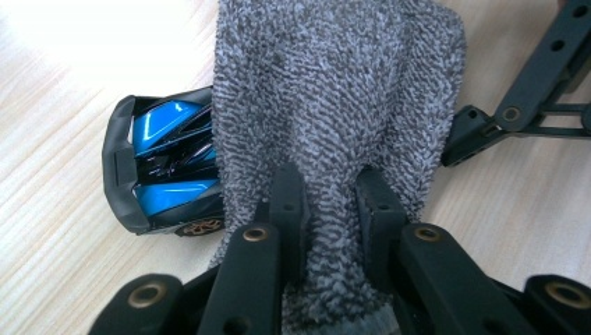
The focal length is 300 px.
- the grey terry cloth at pixel (328, 84) to the surface at (266, 244) dist: 0.052 meters
- the grey terry cloth at pixel (328, 84) camera depth: 0.093 meters
- 3D distance between the surface at (322, 108) and the surface at (328, 92): 0.005 meters
- the surface at (74, 282) camera range: 0.145 meters
- depth reading for the surface at (266, 244): 0.068 meters
- depth of the surface at (322, 108): 0.091 meters
